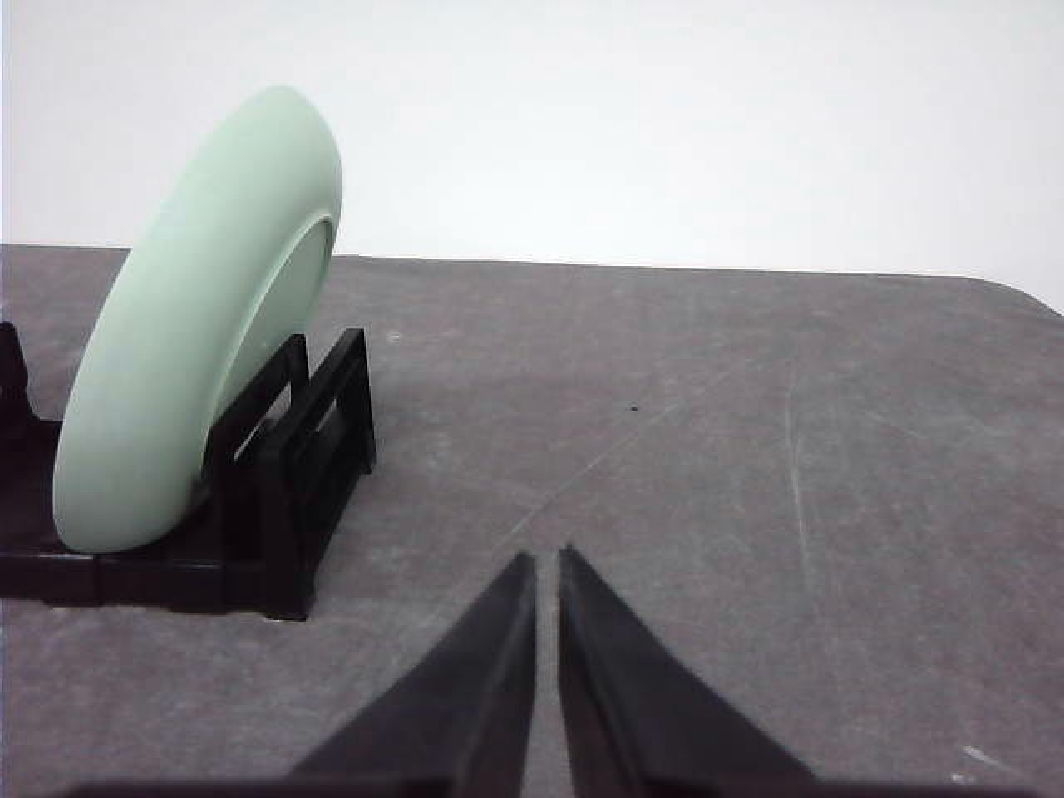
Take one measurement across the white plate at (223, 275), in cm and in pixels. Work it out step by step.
Physical span ≈ 17.1 cm
Edges: (60, 535), (322, 122)
Apparent span = √((322 − 60)² + (535 − 122)²) = 489 px
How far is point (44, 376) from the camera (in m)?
0.484
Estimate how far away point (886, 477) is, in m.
0.405
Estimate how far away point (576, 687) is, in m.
0.096
